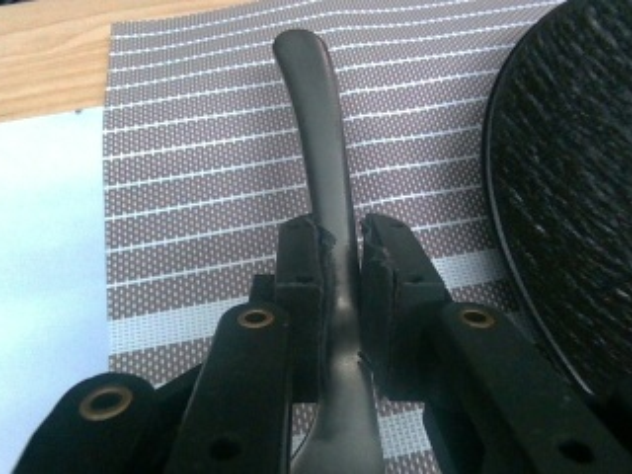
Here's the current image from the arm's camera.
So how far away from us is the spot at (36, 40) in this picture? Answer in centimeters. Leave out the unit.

20.6

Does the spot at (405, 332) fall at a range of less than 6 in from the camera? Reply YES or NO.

YES

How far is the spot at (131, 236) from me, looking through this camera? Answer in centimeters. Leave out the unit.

15.0

